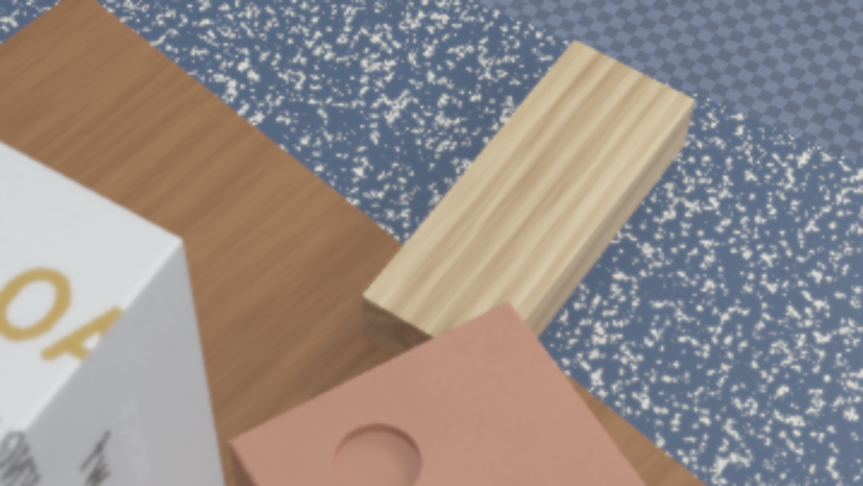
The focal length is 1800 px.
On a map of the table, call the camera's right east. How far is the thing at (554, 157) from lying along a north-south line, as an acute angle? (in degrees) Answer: 32
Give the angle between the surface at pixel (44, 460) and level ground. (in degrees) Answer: 90
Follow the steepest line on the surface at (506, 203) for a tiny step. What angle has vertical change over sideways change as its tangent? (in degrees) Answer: 0
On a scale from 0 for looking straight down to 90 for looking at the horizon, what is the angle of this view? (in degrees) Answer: 35
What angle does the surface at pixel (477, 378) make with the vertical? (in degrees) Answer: 90
